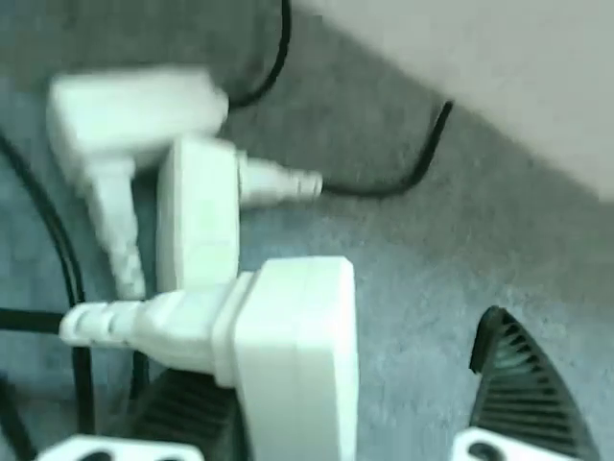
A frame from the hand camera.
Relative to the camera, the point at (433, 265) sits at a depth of 22.7 cm.
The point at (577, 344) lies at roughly 26.0 cm from the camera.
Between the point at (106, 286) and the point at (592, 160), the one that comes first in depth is the point at (106, 286).
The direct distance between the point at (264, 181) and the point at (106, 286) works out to 6.8 cm.
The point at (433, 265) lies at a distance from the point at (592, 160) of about 15.8 cm.
